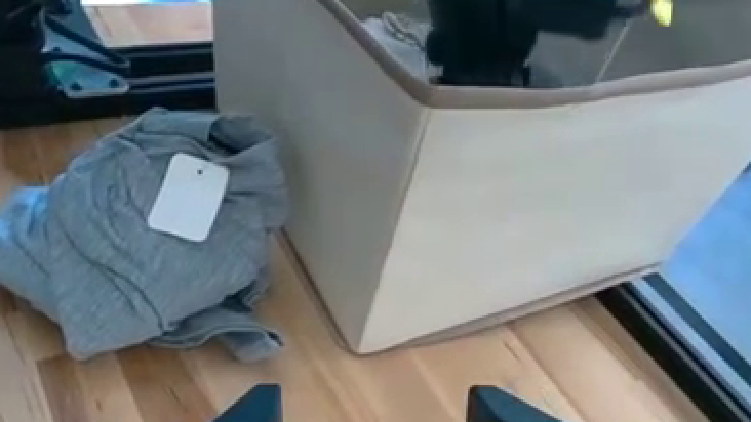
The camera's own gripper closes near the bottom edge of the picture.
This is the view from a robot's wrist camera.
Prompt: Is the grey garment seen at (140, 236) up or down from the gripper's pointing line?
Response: Down

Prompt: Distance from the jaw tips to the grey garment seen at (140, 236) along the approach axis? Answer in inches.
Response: 10.3 inches

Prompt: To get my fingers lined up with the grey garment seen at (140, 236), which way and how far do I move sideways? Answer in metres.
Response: Left by 0.115 metres

